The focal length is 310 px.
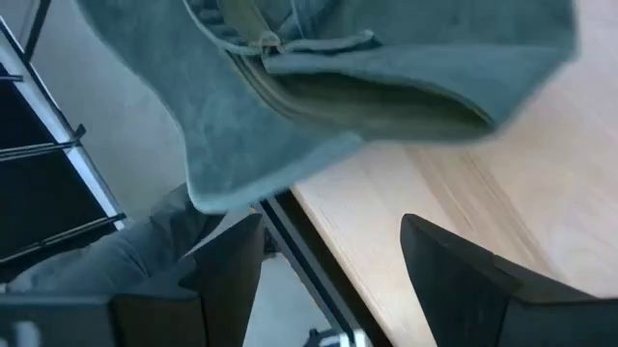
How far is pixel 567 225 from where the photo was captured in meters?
0.135

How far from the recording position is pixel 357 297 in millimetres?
198

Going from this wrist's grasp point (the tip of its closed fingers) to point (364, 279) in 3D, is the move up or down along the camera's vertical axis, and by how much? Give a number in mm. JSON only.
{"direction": "down", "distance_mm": 46}

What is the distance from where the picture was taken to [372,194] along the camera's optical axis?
0.574 feet

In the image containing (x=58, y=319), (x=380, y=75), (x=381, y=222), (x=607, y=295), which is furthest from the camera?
(x=607, y=295)

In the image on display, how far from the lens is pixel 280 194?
0.659 ft

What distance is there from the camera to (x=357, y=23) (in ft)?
0.502

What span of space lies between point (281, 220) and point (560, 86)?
153 millimetres

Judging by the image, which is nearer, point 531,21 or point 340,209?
point 531,21

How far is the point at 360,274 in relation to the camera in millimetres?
193

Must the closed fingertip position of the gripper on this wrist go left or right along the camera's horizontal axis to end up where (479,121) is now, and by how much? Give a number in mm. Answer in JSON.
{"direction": "right", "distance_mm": 44}

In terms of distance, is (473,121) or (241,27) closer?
(473,121)

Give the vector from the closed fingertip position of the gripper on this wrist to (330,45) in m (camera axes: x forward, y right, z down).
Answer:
(0.030, -0.001, -0.076)

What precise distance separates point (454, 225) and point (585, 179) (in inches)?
2.20

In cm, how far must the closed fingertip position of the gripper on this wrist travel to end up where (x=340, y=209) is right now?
7.9

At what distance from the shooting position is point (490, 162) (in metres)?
0.143

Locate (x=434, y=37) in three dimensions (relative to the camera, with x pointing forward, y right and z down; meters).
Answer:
(0.138, 0.056, -0.061)

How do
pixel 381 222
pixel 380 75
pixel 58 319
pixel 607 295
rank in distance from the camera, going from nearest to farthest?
pixel 58 319
pixel 381 222
pixel 380 75
pixel 607 295

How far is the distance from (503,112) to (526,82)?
1.2cm

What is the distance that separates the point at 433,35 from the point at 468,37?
0.049 feet

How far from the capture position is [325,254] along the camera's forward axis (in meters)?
0.198

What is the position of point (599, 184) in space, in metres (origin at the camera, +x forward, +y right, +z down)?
(0.127, 0.119, 0.004)

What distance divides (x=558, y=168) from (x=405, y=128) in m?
0.077

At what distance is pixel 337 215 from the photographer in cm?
18.9

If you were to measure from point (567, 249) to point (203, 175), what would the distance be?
0.592 ft

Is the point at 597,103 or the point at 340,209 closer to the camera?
the point at 597,103

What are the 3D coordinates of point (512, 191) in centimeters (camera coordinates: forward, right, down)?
(14.2, 9.3, 0.8)
